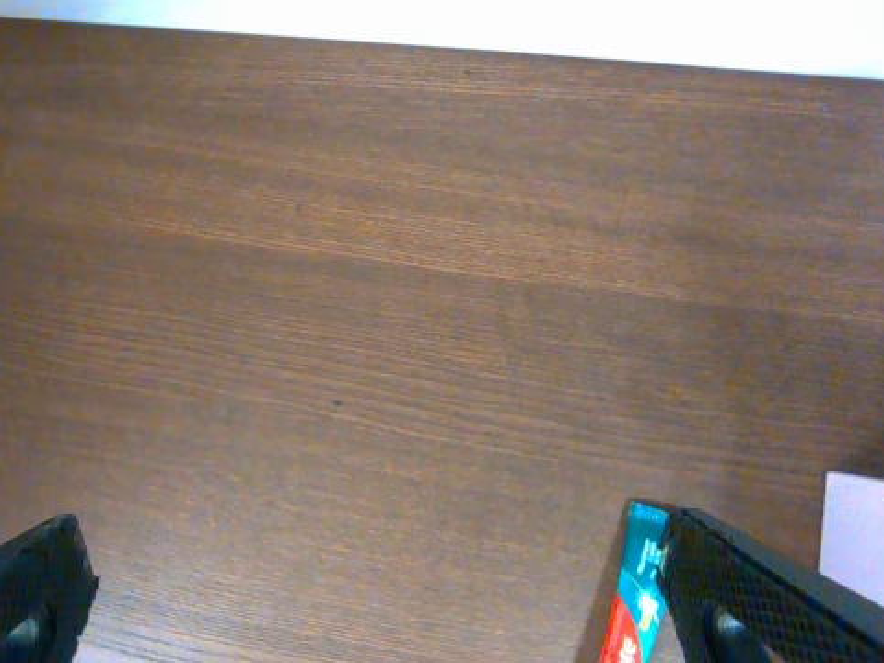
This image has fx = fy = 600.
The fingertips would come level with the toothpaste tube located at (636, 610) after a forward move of 15.4 cm.
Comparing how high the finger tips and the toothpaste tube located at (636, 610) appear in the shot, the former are higher.
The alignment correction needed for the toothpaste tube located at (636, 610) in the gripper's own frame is 13.8 cm to the right and 20.6 cm down.
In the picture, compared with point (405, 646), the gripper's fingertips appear higher.
